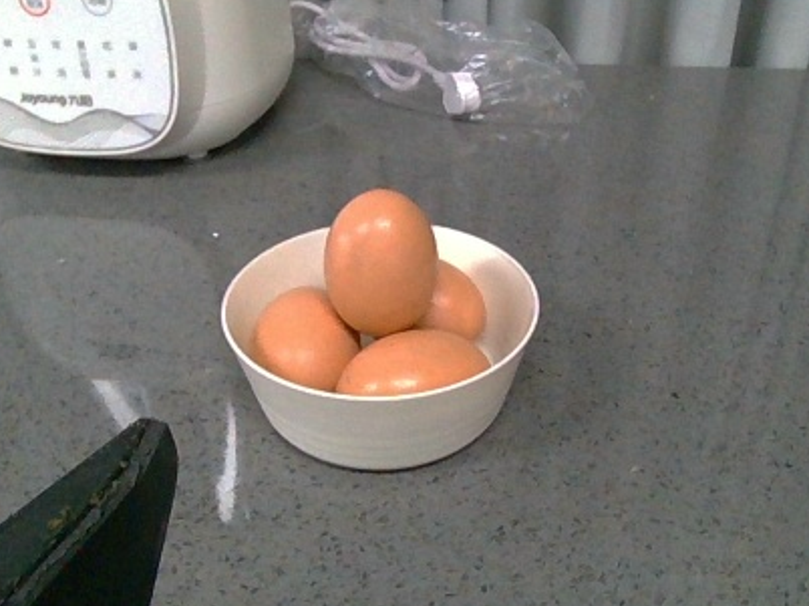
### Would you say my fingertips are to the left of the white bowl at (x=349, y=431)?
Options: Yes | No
No

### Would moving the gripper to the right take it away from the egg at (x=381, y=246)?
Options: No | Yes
Yes

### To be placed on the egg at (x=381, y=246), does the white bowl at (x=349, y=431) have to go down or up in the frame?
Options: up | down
up

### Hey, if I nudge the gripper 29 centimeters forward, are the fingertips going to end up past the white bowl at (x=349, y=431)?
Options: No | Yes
Yes

